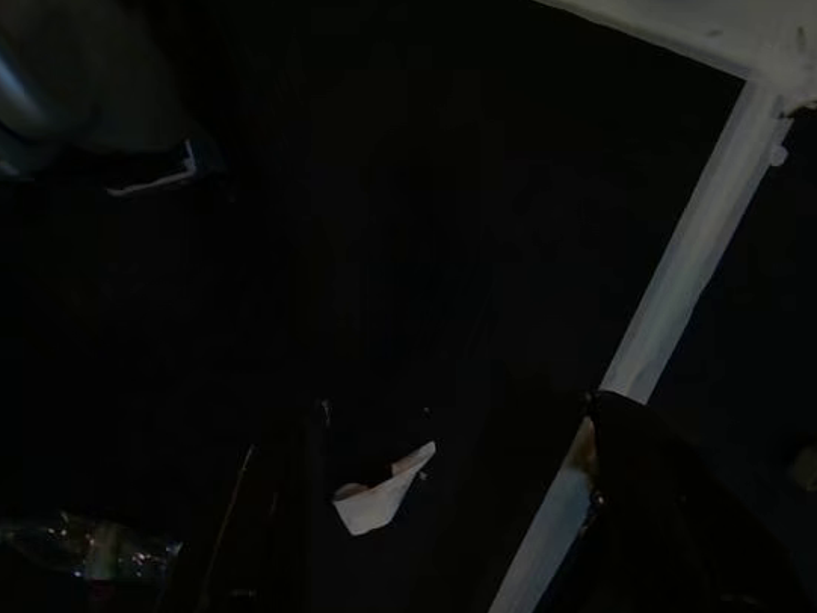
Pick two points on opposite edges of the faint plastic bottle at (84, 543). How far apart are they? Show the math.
Actual size ≈ 5.8 cm
Opposite edges: (75, 575), (91, 520)
Apparent size = √((91 − 75)² + (575 − 520)²) = 57 px
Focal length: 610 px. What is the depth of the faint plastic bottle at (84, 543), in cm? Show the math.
Depth = focal length × actual size / apparent size = 610 × 5.8 / 57 = 62.1 cm
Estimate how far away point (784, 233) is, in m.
0.532
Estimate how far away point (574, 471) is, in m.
0.627
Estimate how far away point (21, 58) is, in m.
0.236
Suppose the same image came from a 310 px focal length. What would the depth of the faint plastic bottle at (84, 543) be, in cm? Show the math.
Depth = focal length × actual size / apparent size = 310 × 5.8 / 57 = 31.5 cm
